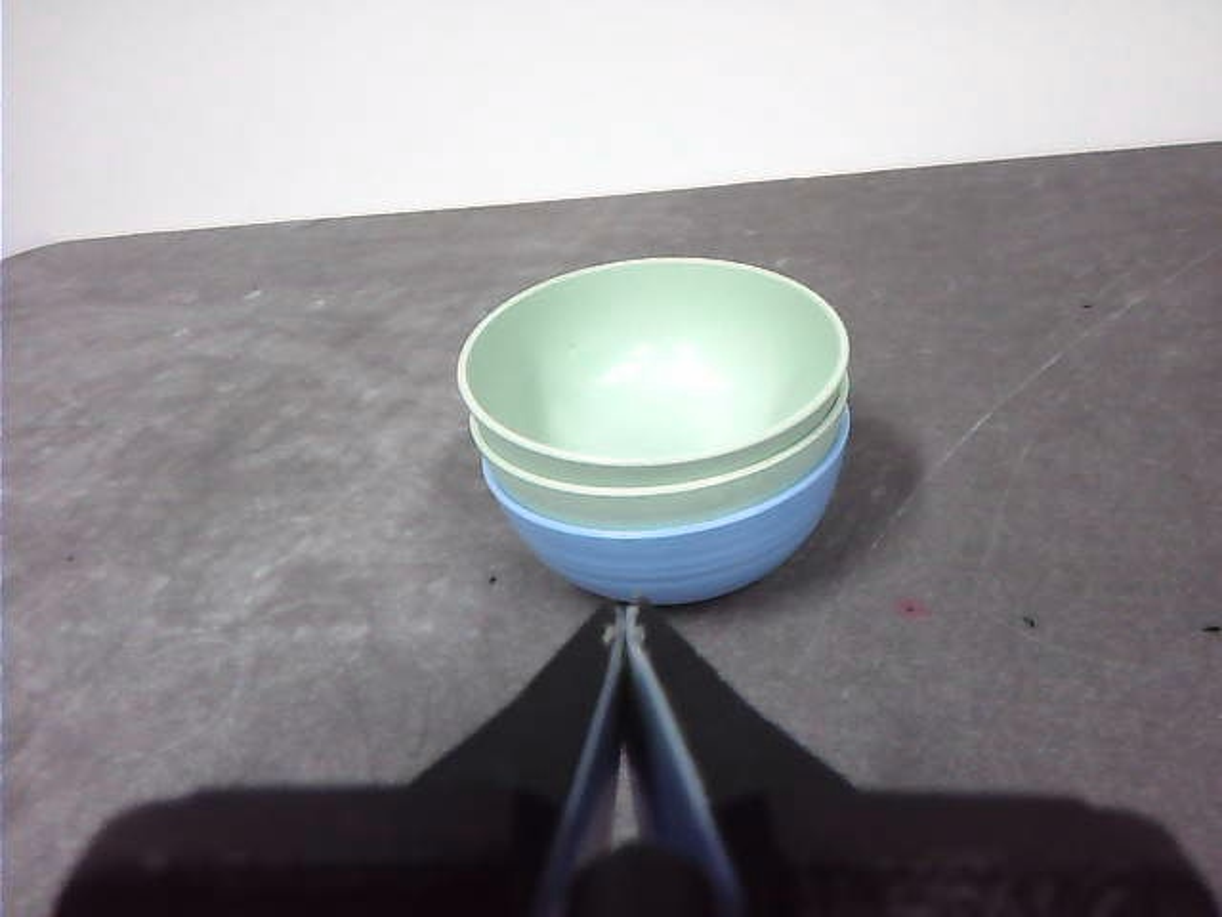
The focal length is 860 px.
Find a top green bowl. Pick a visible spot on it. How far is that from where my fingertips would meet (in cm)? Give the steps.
Where the fingertips would meet: pixel (625, 621), depth ≈ 13.4 cm
Top green bowl: pixel (655, 371), depth ≈ 37.1 cm
Forward = object depth - fingertip depth = 37.1 - 13.4 = 23.7 cm
Right of the fingertips ≈ 1.3 cm
Down from the fingertips ≈ -6.2 cm
Total distance = √(forward² + right² + down²) = √(23.7² + 1.3² + (-6.2)²) = 24.5 cm
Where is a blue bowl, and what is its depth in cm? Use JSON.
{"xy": [676, 564], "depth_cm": 27.6}
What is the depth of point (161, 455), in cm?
48.1
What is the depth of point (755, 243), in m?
0.616
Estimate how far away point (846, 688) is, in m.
0.273
